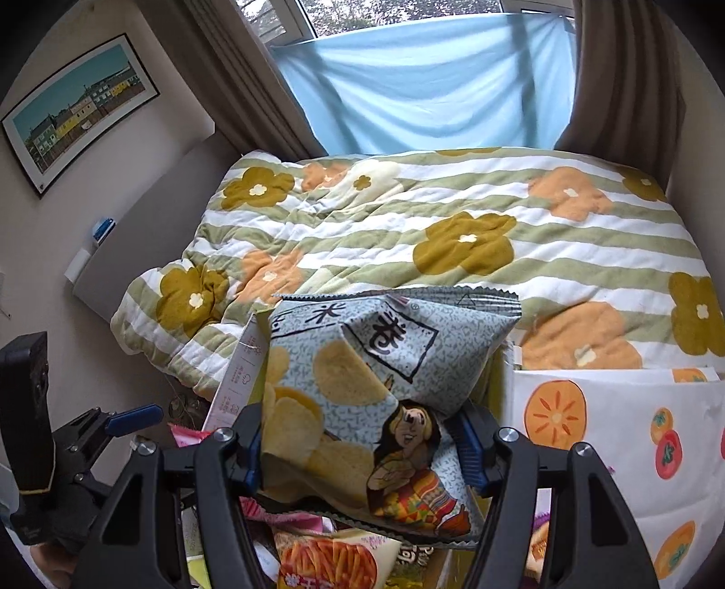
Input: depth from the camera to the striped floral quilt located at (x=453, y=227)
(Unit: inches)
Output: 26.3 in.
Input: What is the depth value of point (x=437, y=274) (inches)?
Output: 23.7 in.
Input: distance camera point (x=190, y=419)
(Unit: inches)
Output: 31.9 in.
